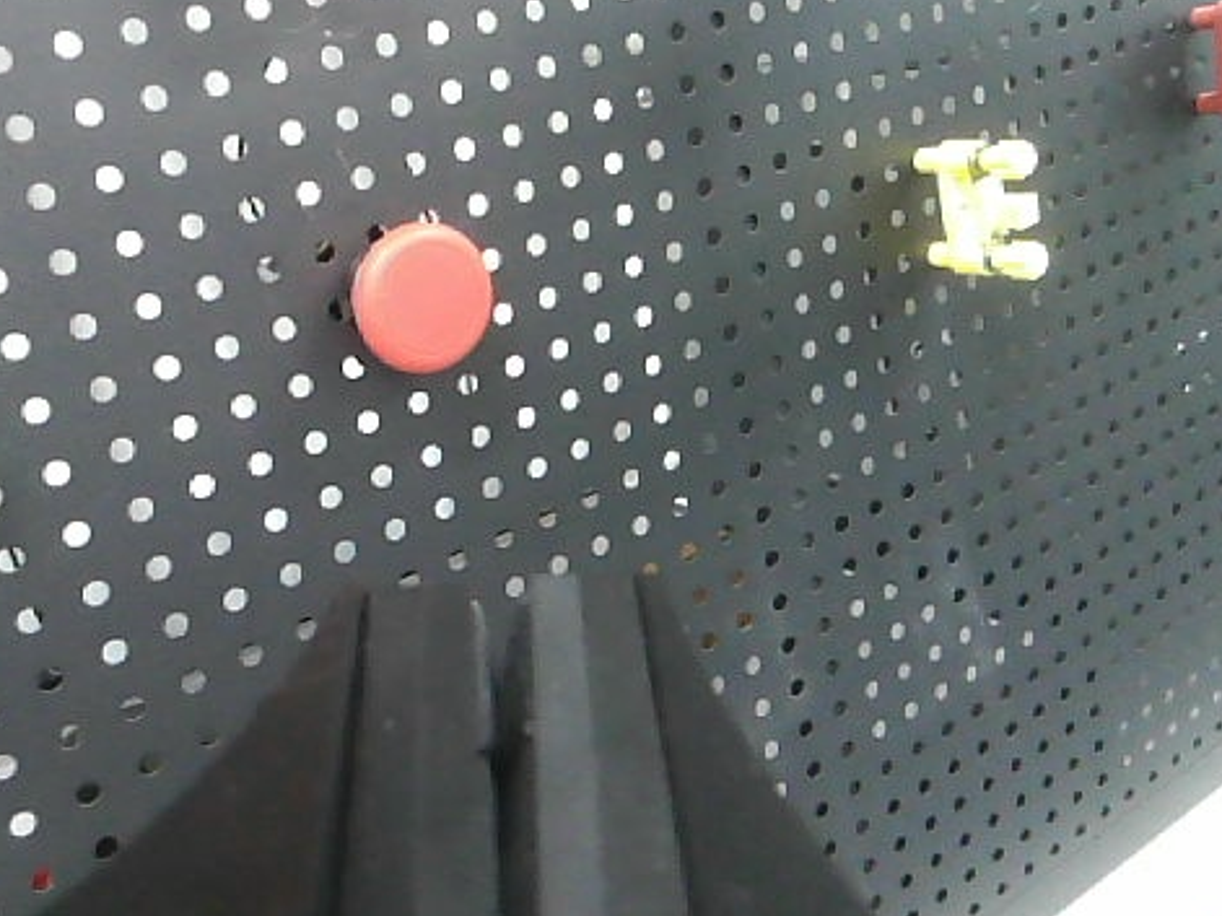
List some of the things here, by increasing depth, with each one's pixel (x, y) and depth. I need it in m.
red round magnet: [421, 299]; 0.322 m
yellow plastic clip: [979, 216]; 0.407 m

